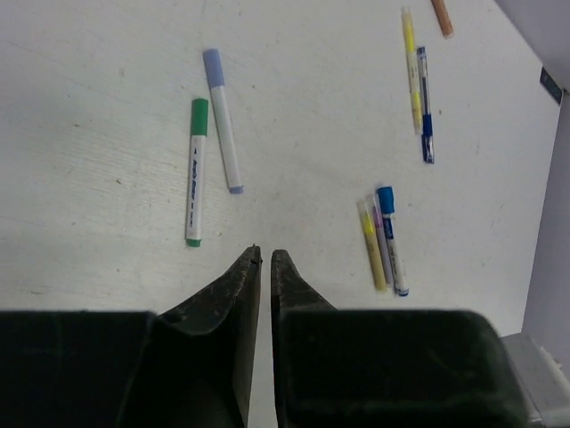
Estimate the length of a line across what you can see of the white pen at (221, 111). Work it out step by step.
Actual size ≈ 12.3 cm
Edge pixels: (210, 49), (236, 194)
Apparent size = √((236 - 210)² + (194 - 49)²) = 147 px
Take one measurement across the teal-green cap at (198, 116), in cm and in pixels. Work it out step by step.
Actual size ≈ 3.0 cm
Edge pixels: (198, 135), (200, 98)
Apparent size = √((200 - 198)² + (135 - 98)²) = 37 px
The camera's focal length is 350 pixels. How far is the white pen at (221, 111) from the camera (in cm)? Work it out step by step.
Distance from the camera = focal length · actual size / apparent size = 350 · 12.3 / 147 = 29.3 cm
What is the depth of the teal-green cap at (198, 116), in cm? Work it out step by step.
Distance from the camera = focal length · actual size / apparent size = 350 · 3.0 / 37 = 28.4 cm
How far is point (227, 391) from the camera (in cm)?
7.9
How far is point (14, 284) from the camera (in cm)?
23.4
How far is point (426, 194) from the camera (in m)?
0.474
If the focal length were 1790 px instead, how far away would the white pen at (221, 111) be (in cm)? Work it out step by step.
Distance from the camera = focal length · actual size / apparent size = 1790 · 12.3 / 147 = 149.8 cm
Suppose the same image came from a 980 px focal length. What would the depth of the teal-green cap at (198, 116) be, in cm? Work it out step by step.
Distance from the camera = focal length · actual size / apparent size = 980 · 3.0 / 37 = 79.5 cm
